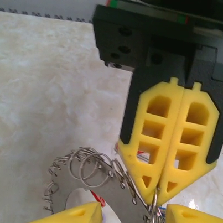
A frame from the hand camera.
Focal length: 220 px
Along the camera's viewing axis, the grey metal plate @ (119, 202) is 13 centimetres out.
